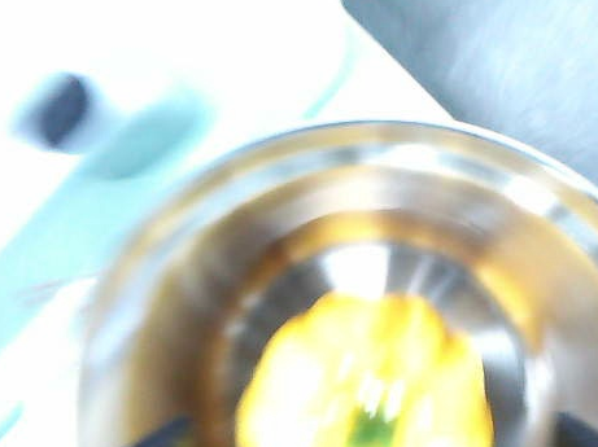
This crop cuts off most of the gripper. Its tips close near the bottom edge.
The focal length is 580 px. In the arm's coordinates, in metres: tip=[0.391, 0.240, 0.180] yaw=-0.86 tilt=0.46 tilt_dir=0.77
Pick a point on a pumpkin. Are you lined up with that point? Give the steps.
Pumpkin: at (361, 428)
Going straight down, the gripper lands at: (375, 411)
Error right in the image ≈ -0.004 m
Error up in the image ≈ -0.005 m
Image right, in the arm's axes = (cos(yaw), sin(yaw)) = (cos(-0.86), sin(-0.86)) = (0.652, -0.758)
Image up, in the arm's axes = (-sin(yaw), cos(yaw)) = (0.758, 0.652)
Move = error right × image right + error up × image up = -0.004 × (0.652, -0.758) + (-0.005) × (0.758, 0.652) = (-0.006, 0.000) m
New position = tip + move = (0.391, 0.240) + (-0.006, 0.000) = (0.385, 0.240) m
Distance to move = √((-0.006)² + 0.000²) = 0.006 m
Lined up (within 0.02 m)? 0.006 < 0.02, so yes
